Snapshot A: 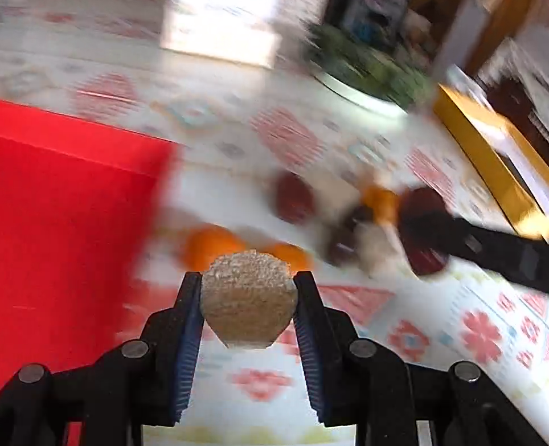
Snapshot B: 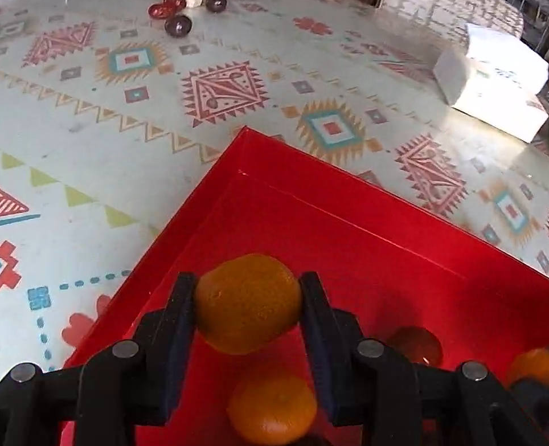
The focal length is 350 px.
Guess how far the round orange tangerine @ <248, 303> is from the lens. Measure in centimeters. 9.9cm
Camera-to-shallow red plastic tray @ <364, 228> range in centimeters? 20.7cm
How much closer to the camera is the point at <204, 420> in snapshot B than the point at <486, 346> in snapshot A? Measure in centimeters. 11.1cm
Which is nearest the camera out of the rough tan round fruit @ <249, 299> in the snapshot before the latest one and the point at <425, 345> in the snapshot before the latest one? the rough tan round fruit @ <249, 299> in the snapshot before the latest one
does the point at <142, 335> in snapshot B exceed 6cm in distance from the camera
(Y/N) Y
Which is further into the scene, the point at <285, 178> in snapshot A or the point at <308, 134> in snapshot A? the point at <308, 134> in snapshot A
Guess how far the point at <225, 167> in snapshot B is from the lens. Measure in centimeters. 18.4cm
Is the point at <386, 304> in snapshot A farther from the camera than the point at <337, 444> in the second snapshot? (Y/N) Y
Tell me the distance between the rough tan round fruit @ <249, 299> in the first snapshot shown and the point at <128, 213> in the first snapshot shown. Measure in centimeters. 13.9cm
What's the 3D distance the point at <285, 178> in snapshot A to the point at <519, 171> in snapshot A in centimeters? 48.6cm
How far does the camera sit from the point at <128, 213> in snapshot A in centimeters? 21.3cm
